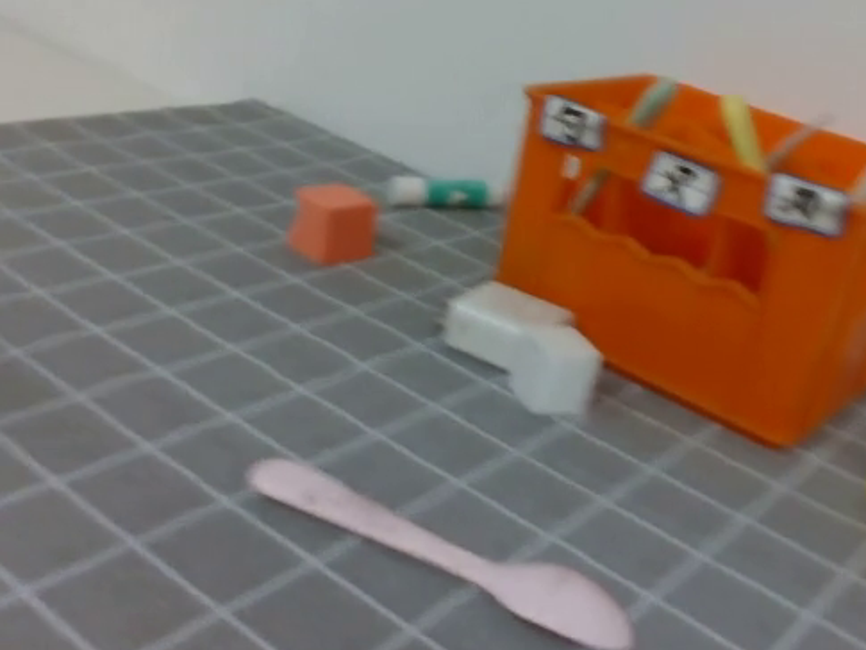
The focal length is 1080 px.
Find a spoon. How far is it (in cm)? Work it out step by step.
Location: (554, 597)
Edge pixels: (258, 464), (631, 632)
Span in the image = √((631 − 258)² + (632 − 464)²) = 409 px
True span ≈ 16.1 cm
Distance = focal length × true span / span in the image = 1080 × 16.1 / 409 = 42.5 cm
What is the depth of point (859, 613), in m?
0.434
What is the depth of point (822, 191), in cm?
49.0
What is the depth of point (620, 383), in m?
0.567
